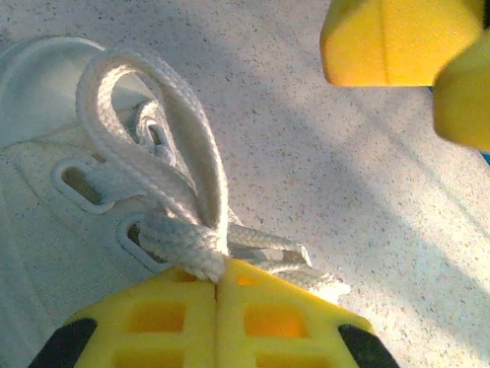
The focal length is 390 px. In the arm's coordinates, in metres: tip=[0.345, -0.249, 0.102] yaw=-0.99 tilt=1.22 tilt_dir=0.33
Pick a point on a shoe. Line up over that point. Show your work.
Shoe: at (80, 181)
Spot straight below the gripper: (90, 341)
Gap right in the image ≈ -0.030 m
Gap up in the image ≈ 0.038 m
Image right, in the arm's axes = (cos(yaw), sin(yaw)) = (cos(-0.99), sin(-0.99)) = (0.549, -0.836)
Image up, in the arm's axes = (-sin(yaw), cos(yaw)) = (0.836, 0.549)
Move = gap right × image right + gap up × image up = -0.030 × (0.549, -0.836) + 0.038 × (0.836, 0.549) = (0.015, 0.046) m
New position = tip + move = (0.345, -0.249) + (0.015, 0.046) = (0.360, -0.203) m
Length of the move = √(0.015² + 0.046²) = 0.048 m
Already lined up (within 0.02 m)? 0.048 ≥ 0.02, so no
